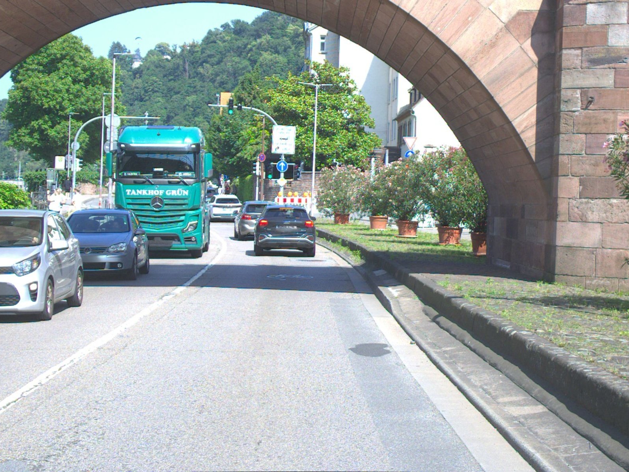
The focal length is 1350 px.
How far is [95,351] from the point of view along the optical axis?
1400 centimetres

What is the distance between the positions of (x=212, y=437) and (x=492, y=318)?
5.64 meters

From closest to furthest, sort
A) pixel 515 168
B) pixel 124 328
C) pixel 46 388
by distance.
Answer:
pixel 46 388
pixel 124 328
pixel 515 168

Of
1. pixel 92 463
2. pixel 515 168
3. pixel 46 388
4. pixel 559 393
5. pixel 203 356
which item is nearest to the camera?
pixel 92 463

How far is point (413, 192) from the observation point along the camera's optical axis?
47.3m

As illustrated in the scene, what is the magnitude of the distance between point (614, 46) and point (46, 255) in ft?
28.4

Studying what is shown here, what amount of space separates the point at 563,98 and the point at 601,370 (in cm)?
1154

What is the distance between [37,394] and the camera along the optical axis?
10.8 m

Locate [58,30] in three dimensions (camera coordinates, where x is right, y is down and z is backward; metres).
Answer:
(-5.05, -4.04, -26.50)

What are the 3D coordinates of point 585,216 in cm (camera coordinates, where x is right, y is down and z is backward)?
(399, -29, -1991)

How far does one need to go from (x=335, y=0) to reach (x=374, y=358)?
1122 cm

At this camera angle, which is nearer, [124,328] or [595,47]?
[124,328]

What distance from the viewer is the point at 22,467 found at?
25.5ft

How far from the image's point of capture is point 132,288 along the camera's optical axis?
24.5 meters

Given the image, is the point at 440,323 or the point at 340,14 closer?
the point at 440,323

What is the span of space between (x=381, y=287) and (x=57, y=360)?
1312 centimetres

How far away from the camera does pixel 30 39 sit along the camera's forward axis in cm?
2590

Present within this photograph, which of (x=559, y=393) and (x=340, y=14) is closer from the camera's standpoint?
(x=559, y=393)

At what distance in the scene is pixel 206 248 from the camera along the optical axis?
37.5 meters

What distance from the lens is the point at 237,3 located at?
27528 mm

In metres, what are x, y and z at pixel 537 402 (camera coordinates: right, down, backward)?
(1.71, 1.27, -10.37)

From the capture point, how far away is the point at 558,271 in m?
20.8

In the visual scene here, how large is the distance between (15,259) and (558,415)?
9.77 metres
